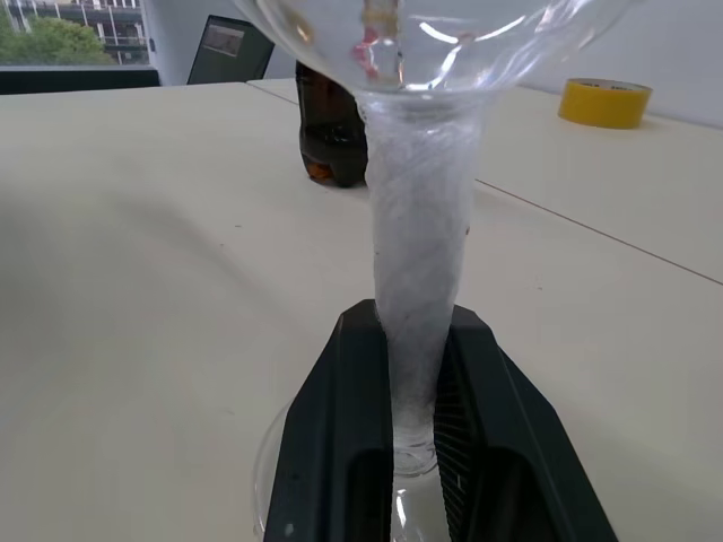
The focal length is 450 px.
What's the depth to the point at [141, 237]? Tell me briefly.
The point at [141, 237] appears at a camera distance of 22.2 cm.
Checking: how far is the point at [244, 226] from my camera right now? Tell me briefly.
The distance from the camera to the point at [244, 226] is 23.7 cm.
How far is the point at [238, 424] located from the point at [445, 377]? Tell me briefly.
Between the point at [238, 424] and the point at [445, 377], the distance is 7.7 cm.
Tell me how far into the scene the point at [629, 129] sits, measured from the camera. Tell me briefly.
The z-distance from the camera to the point at [629, 129] is 46.3 cm.
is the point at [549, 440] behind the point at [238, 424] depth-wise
No
